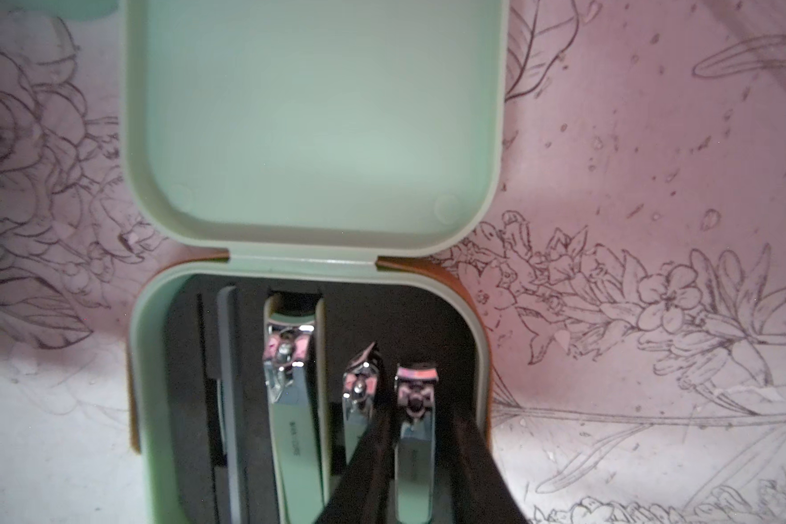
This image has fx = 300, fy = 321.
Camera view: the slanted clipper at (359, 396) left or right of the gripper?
left

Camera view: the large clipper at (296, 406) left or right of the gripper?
left

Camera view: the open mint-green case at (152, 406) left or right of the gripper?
left

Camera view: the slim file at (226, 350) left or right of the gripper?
left

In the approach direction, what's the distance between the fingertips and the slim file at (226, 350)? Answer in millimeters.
9 millimeters

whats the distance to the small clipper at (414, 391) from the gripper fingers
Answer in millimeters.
13 millimeters

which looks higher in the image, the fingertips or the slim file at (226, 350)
the slim file at (226, 350)

